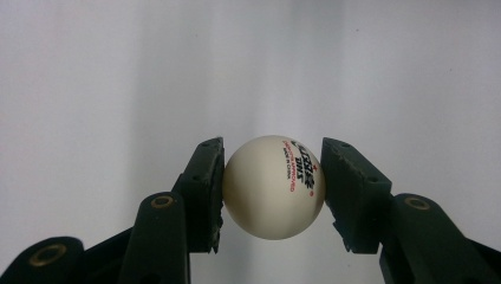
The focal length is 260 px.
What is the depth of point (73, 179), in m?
0.236
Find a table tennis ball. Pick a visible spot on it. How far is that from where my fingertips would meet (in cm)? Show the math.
Where the fingertips would meet: pixel (272, 159), depth ≈ 11.4 cm
Table tennis ball: pixel (273, 182), depth ≈ 7.5 cm
Forward = object depth - fingertip depth = 7.5 - 11.4 = -3.9 cm
Right of the fingertips ≈ -0.3 cm
Down from the fingertips ≈ 0.4 cm
Total distance = sqrt(forward^2 + right^2 + down^2) = sqrt((-3.9)^2 + (-0.3)^2 + 0.4^2) = 3.9 cm
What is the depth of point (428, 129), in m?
0.201
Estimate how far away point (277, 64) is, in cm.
21.9
